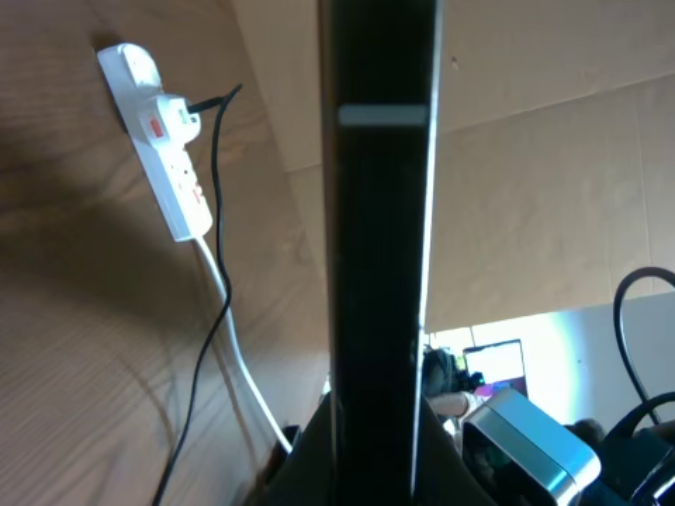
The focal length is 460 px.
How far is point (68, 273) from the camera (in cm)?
36.0
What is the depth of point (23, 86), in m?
0.35
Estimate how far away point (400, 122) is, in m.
0.05
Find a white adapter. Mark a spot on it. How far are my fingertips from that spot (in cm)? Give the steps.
Where the fingertips would meet: pixel (371, 415), depth ≈ 9.5 cm
White adapter: pixel (162, 124), depth ≈ 44.9 cm
Ahead = object depth - fingertip depth = 44.9 - 9.5 = 35.4 cm
Right of the fingertips ≈ -21.0 cm
Down from the fingertips ≈ -16.2 cm
Straight-line distance = √(ahead² + right² + down²) = √(35.4² + (-21.0)² + (-16.2)²) = 44.2 cm
